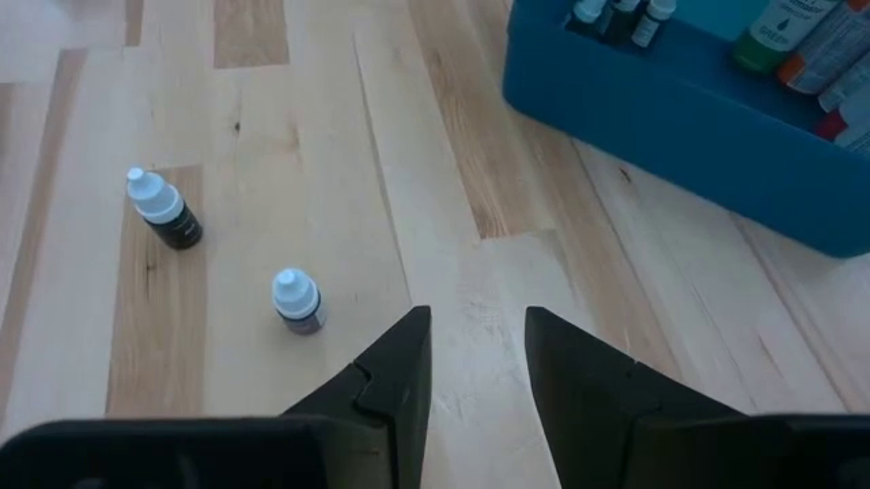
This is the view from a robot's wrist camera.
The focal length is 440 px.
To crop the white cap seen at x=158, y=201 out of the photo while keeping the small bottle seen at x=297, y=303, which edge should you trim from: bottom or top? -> top
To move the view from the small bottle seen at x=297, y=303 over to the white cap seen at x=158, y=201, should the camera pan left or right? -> left
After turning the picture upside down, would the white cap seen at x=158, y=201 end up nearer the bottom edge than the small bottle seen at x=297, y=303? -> yes
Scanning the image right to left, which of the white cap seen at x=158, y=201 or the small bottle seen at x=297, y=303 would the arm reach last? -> the white cap
